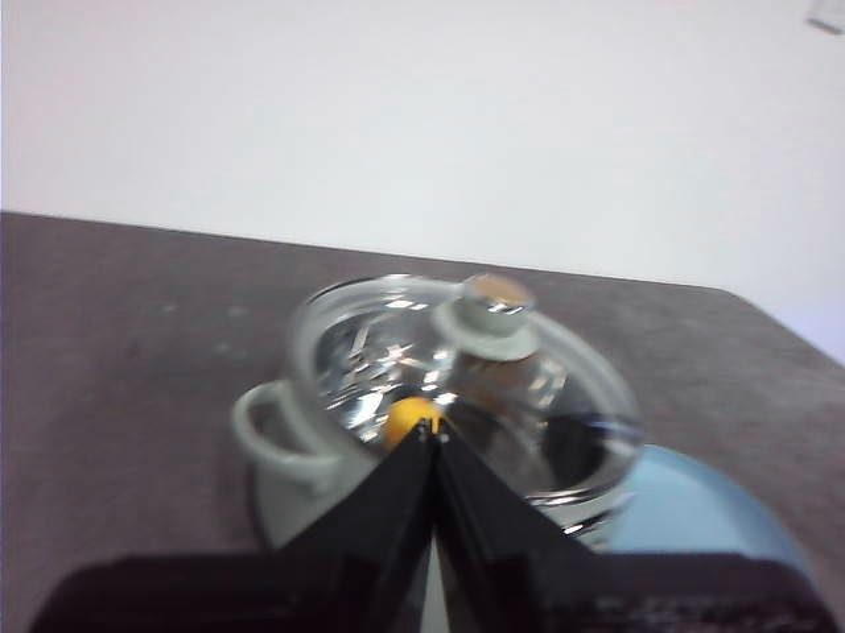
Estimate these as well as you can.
Centering the tool tip on the lid at pixel (541, 405) calls for a sideways translation of 85 mm right.
The approach-axis offset between the TCP and the lid at pixel (541, 405) is 298 mm.
